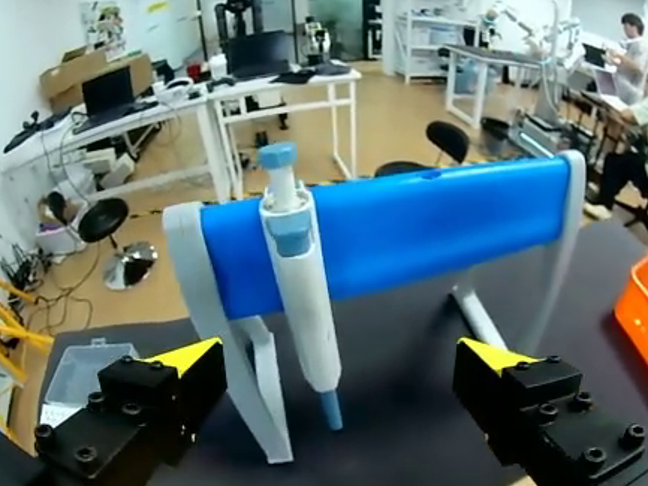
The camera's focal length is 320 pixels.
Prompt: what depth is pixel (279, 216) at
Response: It's roughly 13.1 centimeters from the lens.

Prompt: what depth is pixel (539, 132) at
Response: It's roughly 199.7 centimeters from the lens.

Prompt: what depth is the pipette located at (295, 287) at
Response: It's roughly 14.8 centimeters from the lens.

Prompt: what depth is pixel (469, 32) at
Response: It's roughly 362.8 centimeters from the lens.

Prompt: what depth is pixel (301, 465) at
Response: It's roughly 27.8 centimeters from the lens.

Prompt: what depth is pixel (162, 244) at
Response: It's roughly 173.7 centimeters from the lens.

